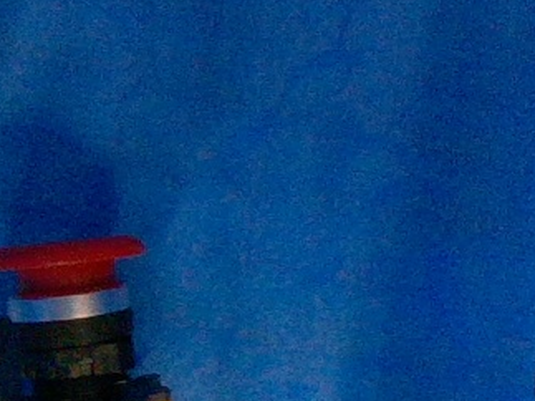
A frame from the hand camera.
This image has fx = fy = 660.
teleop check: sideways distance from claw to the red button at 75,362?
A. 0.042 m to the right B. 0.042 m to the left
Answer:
B.
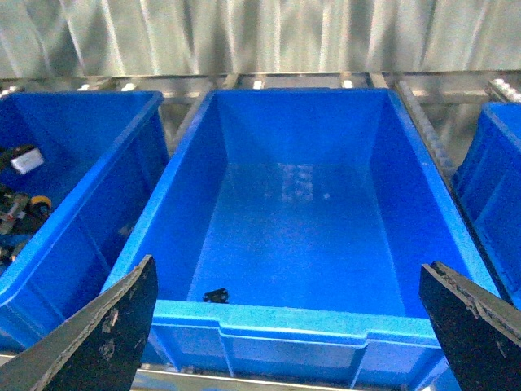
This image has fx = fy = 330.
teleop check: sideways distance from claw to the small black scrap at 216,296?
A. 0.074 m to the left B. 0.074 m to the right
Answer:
A.
